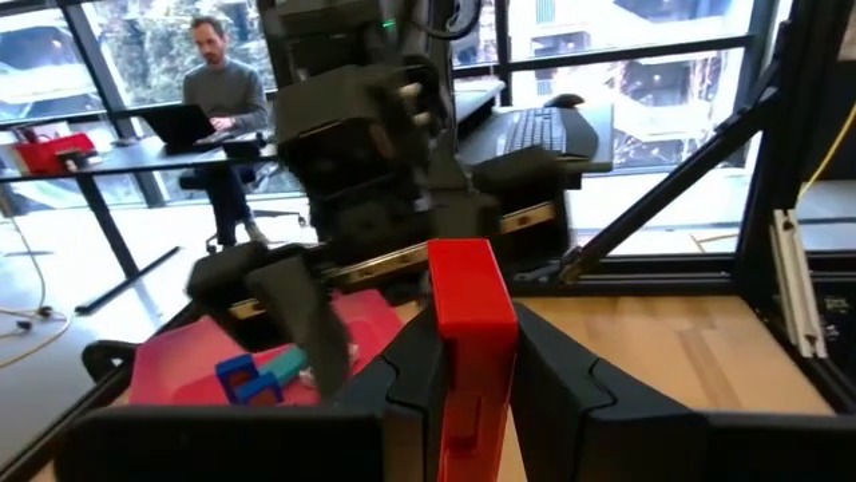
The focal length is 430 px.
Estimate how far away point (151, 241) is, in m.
3.138
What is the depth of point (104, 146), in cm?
243.2
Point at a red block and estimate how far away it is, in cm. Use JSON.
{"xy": [476, 319], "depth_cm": 8.5}
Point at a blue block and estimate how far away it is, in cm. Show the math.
Location: (236, 370)
Opposite edges: (222, 386), (256, 368)
Span in the image = sqrt((256 - 222)^2 + (386 - 368)^2) = 38 px
Physical span: about 3.5 cm
Distance = focal length * physical span / span in the image = 430 * 3.5 / 38 = 39.6 cm
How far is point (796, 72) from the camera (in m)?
0.398
